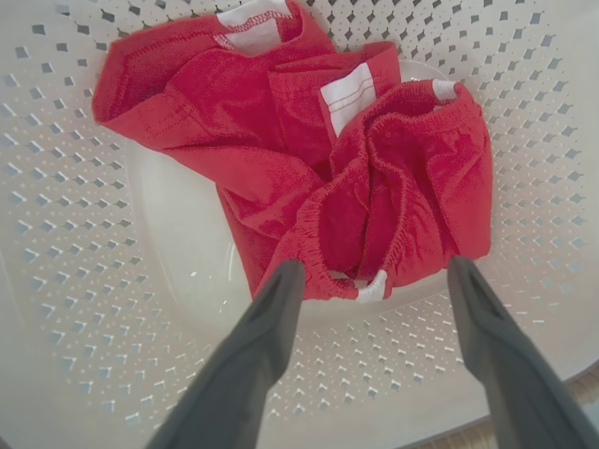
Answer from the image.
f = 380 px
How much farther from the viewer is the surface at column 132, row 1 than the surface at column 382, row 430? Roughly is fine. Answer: by 5cm
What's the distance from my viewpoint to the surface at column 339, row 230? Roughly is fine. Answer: Close to 23cm.
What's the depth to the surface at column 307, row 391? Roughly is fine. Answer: About 20cm.
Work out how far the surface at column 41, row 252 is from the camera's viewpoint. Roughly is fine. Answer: Roughly 20cm.
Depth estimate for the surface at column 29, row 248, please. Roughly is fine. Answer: It's 20cm away.
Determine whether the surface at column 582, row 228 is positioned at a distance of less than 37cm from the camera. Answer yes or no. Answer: Yes
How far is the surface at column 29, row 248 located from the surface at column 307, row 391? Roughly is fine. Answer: approx 15cm
